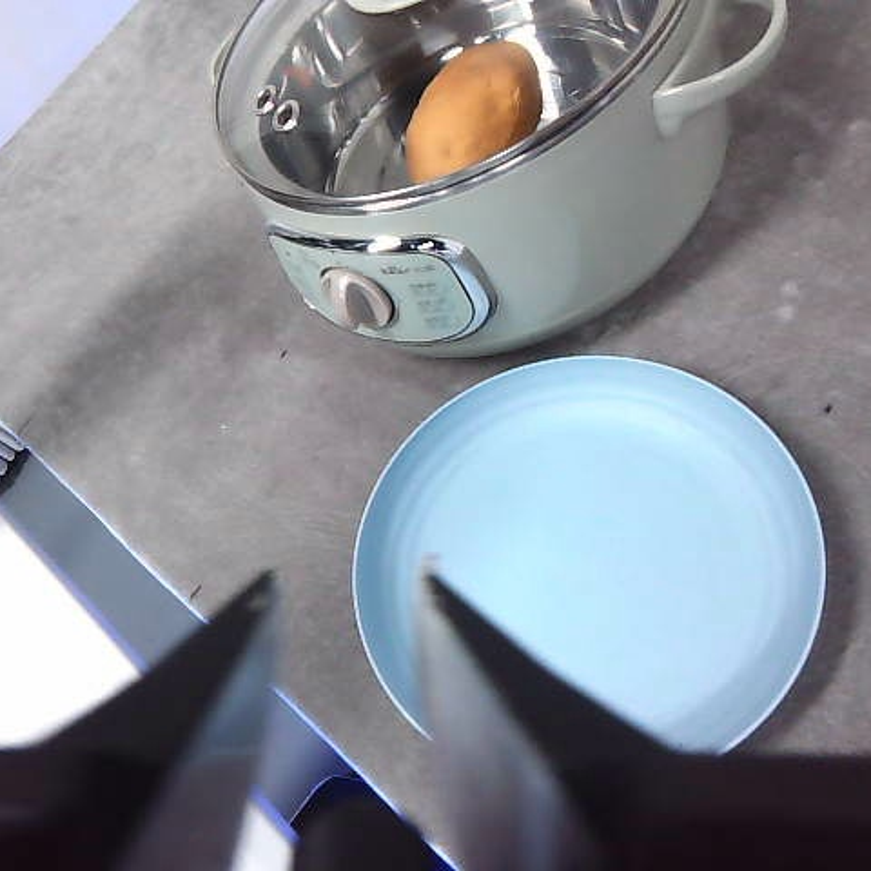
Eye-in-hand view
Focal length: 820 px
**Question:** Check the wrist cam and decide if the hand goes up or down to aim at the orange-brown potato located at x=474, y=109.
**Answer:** up

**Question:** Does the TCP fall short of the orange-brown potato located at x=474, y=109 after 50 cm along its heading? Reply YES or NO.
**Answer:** NO

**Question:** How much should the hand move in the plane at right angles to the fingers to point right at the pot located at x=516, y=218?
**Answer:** right 7.2 cm and up 3.2 cm

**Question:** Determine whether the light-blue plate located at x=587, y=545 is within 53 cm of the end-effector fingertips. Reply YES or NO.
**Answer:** YES

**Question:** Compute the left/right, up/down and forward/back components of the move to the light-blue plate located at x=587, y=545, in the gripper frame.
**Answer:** right 11.0 cm, down 11.2 cm and forward 21.6 cm

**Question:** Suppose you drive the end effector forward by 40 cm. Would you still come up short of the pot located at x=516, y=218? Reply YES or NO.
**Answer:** NO

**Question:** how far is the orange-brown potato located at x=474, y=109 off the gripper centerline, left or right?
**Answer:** right 6.3 cm

